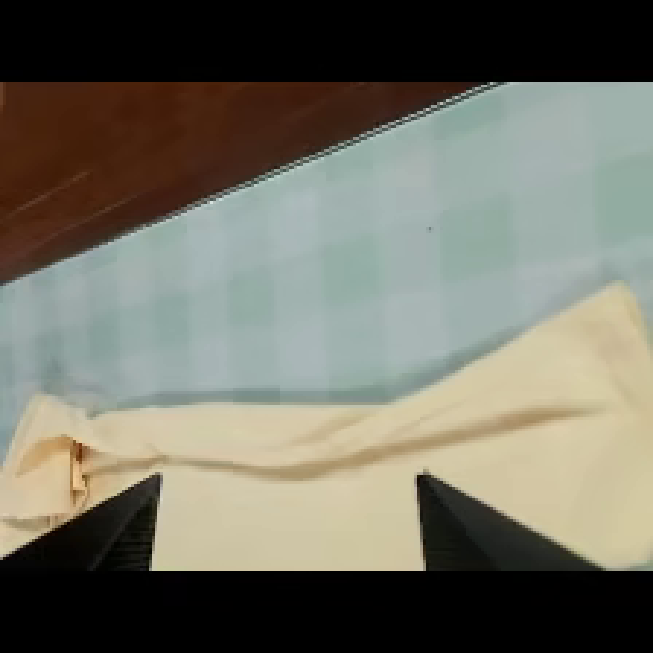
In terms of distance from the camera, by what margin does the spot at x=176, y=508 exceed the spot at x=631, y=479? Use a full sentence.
Depth-wise, the spot at x=176, y=508 exceeds the spot at x=631, y=479 by 181 millimeters.
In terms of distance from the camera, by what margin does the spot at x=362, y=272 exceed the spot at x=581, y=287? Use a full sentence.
Depth-wise, the spot at x=362, y=272 exceeds the spot at x=581, y=287 by 74 millimeters.
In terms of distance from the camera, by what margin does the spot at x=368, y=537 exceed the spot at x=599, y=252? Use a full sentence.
Depth-wise, the spot at x=368, y=537 exceeds the spot at x=599, y=252 by 72 millimeters.
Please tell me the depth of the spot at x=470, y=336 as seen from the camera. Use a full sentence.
The camera is separated from the spot at x=470, y=336 by 355 millimeters.
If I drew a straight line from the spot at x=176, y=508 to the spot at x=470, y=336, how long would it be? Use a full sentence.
The Euclidean distance from the spot at x=176, y=508 to the spot at x=470, y=336 measures 253 millimeters.
